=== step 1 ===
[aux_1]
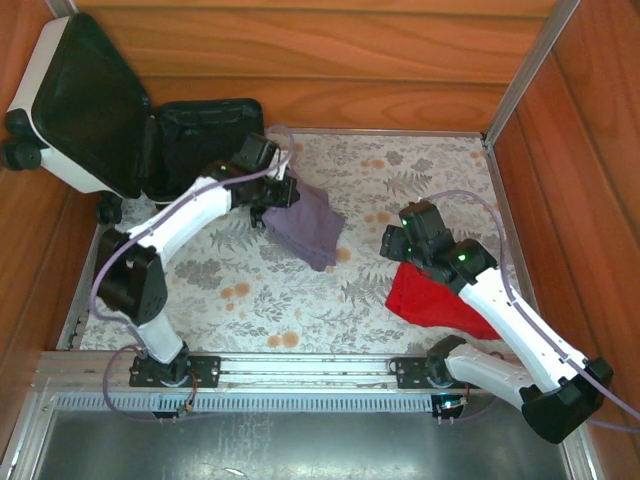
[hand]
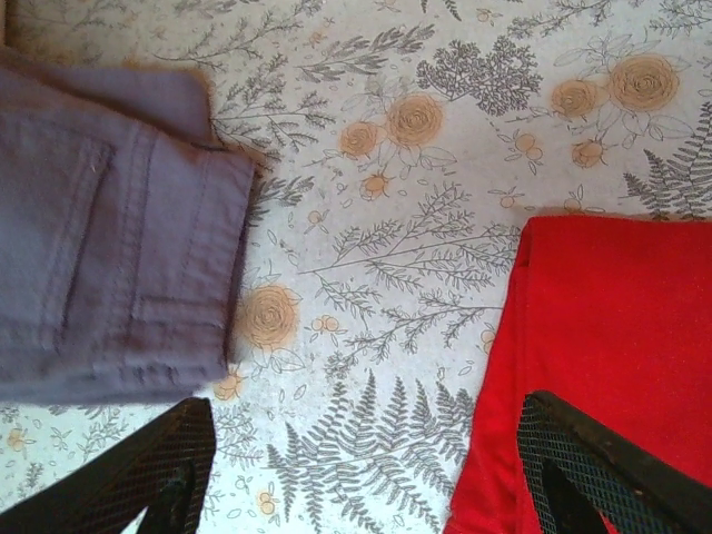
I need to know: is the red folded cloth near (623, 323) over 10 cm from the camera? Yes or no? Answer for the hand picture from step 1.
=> yes
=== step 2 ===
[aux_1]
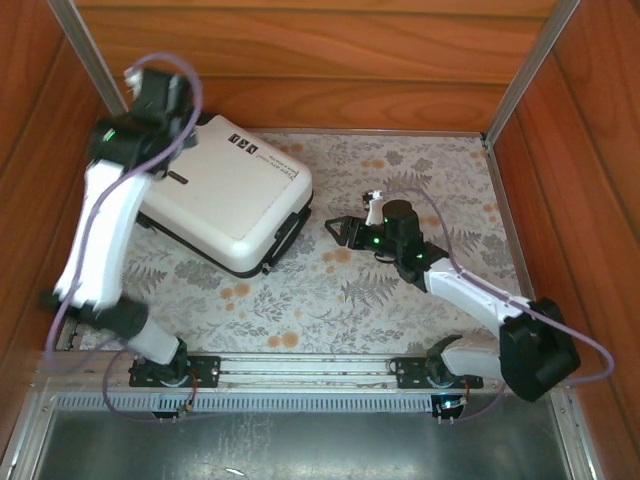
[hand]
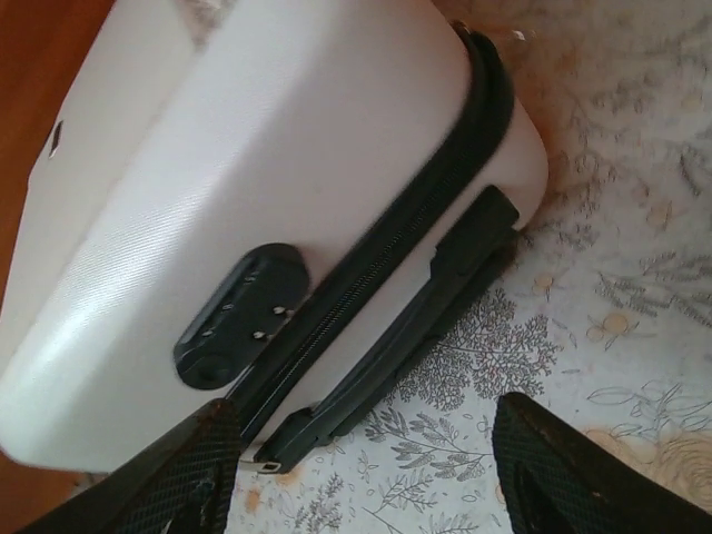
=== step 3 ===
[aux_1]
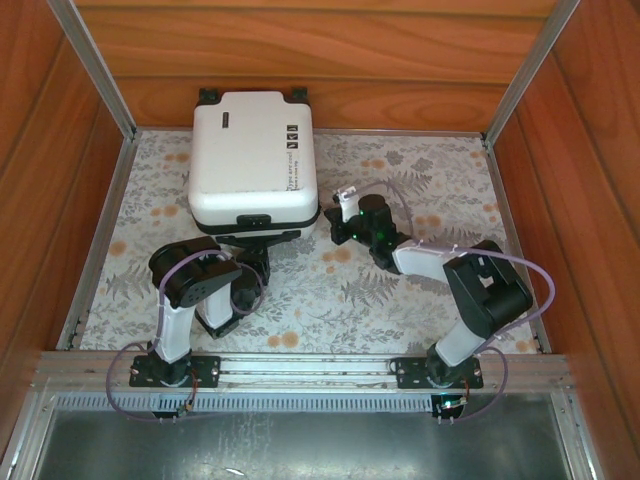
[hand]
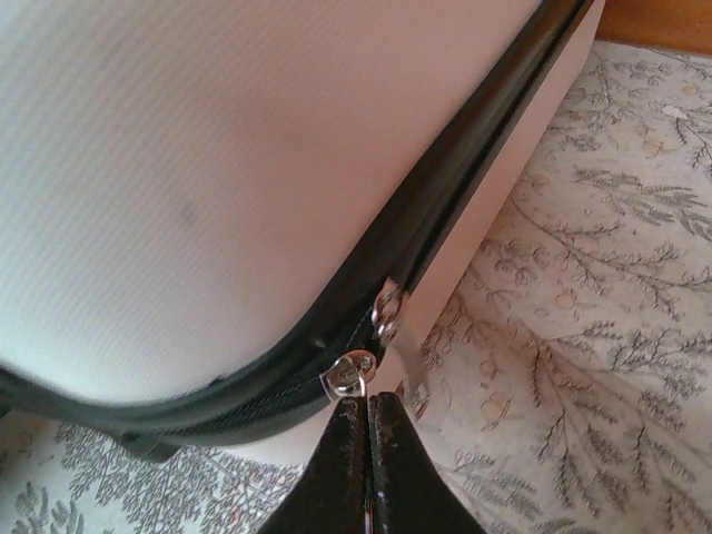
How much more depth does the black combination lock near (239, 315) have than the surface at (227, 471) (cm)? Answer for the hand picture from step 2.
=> 9.5
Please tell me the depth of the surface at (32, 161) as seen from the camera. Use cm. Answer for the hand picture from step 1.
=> 25.0
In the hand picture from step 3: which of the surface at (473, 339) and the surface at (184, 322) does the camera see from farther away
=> surface at (473, 339)
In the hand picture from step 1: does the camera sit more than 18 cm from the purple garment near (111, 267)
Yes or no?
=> yes
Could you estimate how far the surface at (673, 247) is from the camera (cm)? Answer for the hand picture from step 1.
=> 23.2
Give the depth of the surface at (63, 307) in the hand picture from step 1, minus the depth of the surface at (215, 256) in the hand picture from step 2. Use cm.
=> 7.8
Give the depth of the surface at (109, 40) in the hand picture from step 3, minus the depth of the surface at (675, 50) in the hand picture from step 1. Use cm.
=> -21.4
